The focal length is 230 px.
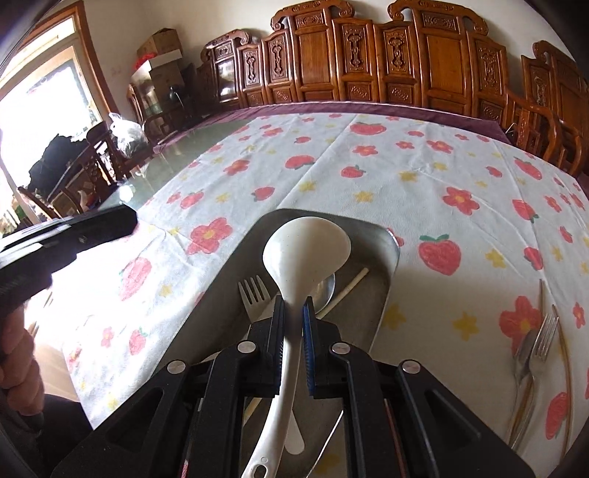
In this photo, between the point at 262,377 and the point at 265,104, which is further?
the point at 265,104

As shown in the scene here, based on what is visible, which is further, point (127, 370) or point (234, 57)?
point (234, 57)

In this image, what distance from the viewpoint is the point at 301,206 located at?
28.6cm

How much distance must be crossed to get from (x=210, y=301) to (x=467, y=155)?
1.508 feet

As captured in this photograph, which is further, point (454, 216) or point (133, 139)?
point (133, 139)

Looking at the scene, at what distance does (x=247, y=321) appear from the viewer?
0.640ft

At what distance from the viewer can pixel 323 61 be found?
92.0 centimetres

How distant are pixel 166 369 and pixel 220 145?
23.18 inches

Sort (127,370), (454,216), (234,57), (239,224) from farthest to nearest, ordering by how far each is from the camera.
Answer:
(234,57) → (239,224) → (454,216) → (127,370)

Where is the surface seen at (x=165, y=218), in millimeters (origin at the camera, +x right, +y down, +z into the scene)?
(-226, -51, 352)

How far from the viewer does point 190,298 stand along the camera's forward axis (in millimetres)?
226

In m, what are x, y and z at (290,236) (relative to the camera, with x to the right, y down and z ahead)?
(-0.002, -0.007, 0.132)

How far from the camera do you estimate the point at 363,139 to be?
0.39 metres

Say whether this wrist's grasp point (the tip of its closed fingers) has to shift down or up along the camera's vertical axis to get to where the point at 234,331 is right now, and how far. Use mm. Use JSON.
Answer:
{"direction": "down", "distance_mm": 39}

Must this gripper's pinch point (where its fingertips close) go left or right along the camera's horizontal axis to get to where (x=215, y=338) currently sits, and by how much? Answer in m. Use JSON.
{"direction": "left", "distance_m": 0.067}

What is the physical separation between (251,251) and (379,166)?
242 mm

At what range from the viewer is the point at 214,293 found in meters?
0.17

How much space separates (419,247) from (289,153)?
0.975ft

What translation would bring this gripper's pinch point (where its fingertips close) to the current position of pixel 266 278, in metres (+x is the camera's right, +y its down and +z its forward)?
(-0.026, -0.008, 0.082)

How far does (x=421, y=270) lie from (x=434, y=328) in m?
0.06

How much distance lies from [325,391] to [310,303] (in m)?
0.05

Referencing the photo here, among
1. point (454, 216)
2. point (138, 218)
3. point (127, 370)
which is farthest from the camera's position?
point (138, 218)

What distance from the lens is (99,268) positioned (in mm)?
314

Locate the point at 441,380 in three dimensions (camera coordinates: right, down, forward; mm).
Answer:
(113, 100, 123)

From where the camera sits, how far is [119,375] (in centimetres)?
17.1

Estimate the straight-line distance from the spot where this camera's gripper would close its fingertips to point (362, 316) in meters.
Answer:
0.08

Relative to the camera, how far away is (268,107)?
1173mm
